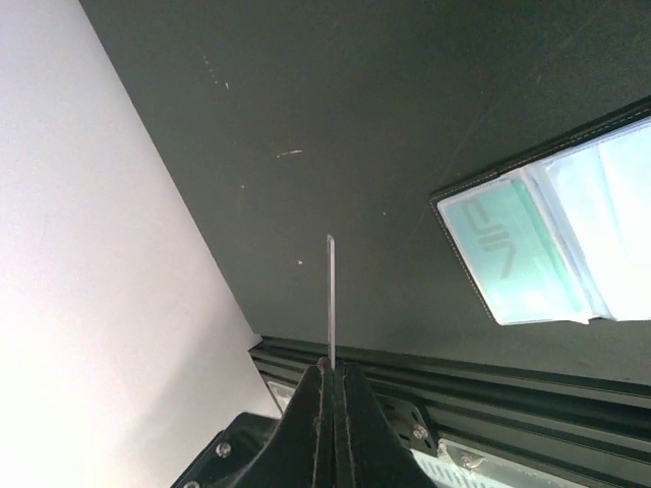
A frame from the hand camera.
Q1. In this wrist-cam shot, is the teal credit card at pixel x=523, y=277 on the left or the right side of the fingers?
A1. right

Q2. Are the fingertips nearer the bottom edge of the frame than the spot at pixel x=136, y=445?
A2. no

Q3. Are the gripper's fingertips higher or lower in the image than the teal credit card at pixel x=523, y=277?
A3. lower

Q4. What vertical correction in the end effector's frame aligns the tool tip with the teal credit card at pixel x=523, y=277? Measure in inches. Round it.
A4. down by 2 inches

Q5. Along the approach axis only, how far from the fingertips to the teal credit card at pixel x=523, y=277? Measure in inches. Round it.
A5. 5 inches

